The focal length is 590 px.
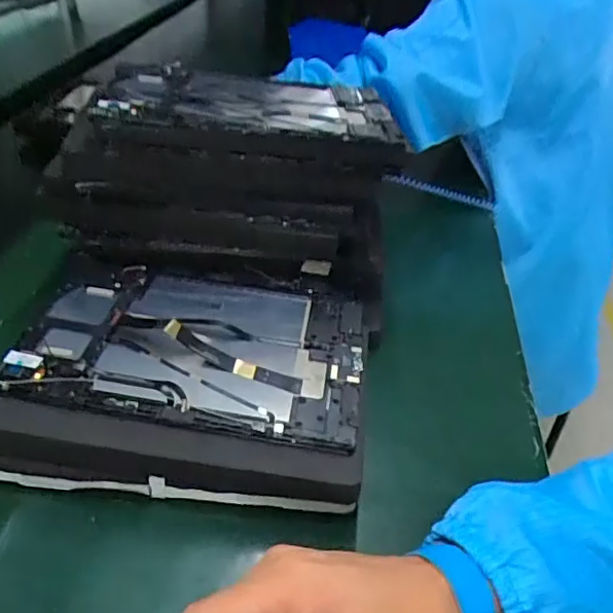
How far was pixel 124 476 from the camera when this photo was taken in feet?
1.21

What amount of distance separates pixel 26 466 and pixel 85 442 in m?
0.05

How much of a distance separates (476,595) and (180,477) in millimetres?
183

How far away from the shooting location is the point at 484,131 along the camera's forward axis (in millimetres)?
725

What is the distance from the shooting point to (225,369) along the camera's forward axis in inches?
16.20

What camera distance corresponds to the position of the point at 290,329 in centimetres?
44.9

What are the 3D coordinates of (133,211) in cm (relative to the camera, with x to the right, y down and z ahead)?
(-13.6, -7.4, 45.8)

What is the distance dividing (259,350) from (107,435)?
12.1cm

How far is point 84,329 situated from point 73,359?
0.03 metres

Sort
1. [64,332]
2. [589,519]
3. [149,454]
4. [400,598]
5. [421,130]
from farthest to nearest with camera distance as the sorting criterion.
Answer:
[421,130], [64,332], [149,454], [589,519], [400,598]

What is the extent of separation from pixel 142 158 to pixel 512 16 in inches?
19.18

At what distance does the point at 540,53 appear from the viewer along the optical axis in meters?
0.70

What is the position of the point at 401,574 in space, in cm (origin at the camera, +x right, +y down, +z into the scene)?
(4.7, 13.1, 28.6)

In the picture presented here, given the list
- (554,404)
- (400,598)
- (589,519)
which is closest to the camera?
(400,598)

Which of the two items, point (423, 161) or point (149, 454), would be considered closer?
point (149, 454)

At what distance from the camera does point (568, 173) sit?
29.56 inches

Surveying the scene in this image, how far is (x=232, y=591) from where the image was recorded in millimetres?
250

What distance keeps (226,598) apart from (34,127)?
0.70 metres

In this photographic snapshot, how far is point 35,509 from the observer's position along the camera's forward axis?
1.221ft

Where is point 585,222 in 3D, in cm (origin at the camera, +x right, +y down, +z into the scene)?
(38.5, -11.6, 80.8)

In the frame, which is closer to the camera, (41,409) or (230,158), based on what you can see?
(41,409)

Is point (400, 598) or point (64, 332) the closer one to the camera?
point (400, 598)

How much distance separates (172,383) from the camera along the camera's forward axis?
39.2cm
